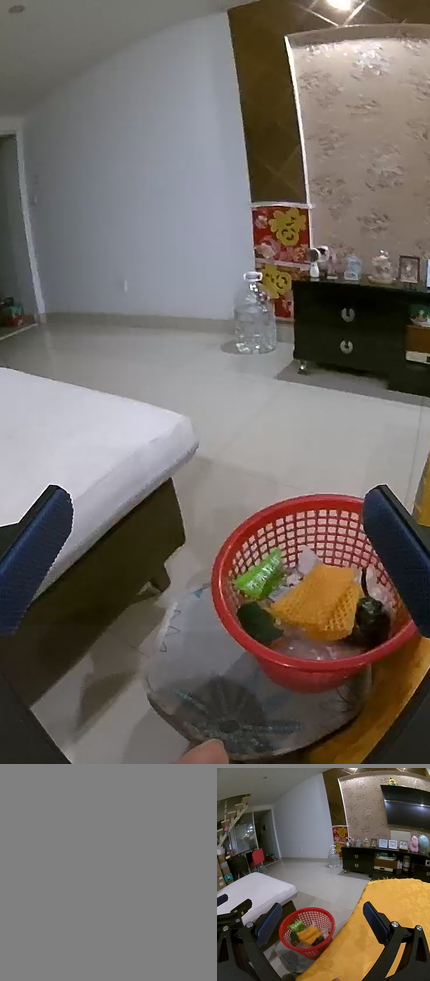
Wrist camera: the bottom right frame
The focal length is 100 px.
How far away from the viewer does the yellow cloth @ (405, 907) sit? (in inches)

11.8 in

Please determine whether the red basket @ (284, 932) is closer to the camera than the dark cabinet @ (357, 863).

Yes

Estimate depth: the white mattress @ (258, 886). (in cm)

60.1 cm

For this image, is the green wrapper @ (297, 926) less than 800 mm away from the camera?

Yes

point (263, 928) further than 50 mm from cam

Yes

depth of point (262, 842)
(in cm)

409.2 cm

